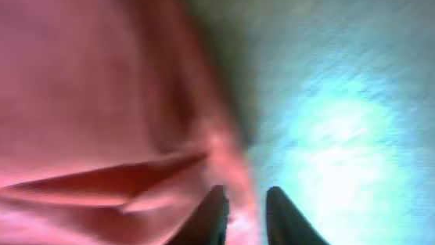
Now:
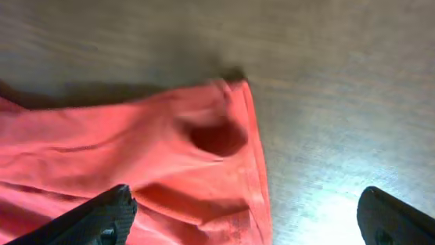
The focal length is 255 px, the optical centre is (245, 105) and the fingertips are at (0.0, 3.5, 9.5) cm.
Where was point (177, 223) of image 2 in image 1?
[87, 211]
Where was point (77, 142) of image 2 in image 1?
out of view
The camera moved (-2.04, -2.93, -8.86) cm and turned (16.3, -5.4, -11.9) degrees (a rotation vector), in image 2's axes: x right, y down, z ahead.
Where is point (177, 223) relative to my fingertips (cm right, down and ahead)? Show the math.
Match in image 1: (87, 211)
Lens distortion: small
With the camera's turn undone = (87, 211) rotated by (-16.3, 5.4, 11.9) degrees = (70, 260)
Shift in x = 70 - 177 = -107 px
Pixels from centre = 70 - 245 = -175 px
Depth = (focal length · move right - pixels from centre · move ahead) / shift = (255 · (-2.04) - (-175) · (-8.86)) / (-107) = (-520.2 - 1550.5) / (-107) = -2070.7 / (-107) = 19.4 cm
Right of the camera = (x - centre x) · depth / focal length = (177 - 245) · 19.4 / 255 = -5.2 cm
Down from the camera = (y - centre y) · depth / focal length = (223 - 105) · 19.4 / 255 = 9.0 cm
From the fingertips = (right, down, depth) - fingertips = (-5.2, 9.0, 19.4) - (0.0, 3.5, 9.5) = (-5.2, 5.5, 9.9) cm
Between the fingers? no
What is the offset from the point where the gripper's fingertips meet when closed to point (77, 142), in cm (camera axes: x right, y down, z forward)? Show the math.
Match in image 1: out of view, so can't triangulate
Depth by eye ≈ 18.5 cm
Right of the camera = (x - centre x) · depth / focal length = (77 - 245) · 18.5 / 255 = -12.2 cm
Down from the camera = (y - centre y) · depth / focal length = (142 - 105) · 18.5 / 255 = 2.7 cm
From the fingertips = (right, down, depth) - fingertips = (-12.2, 2.7, 18.5) - (0.0, 3.5, 9.5) = (-12.2, -0.8, 9.0) cm
Between the fingers? no
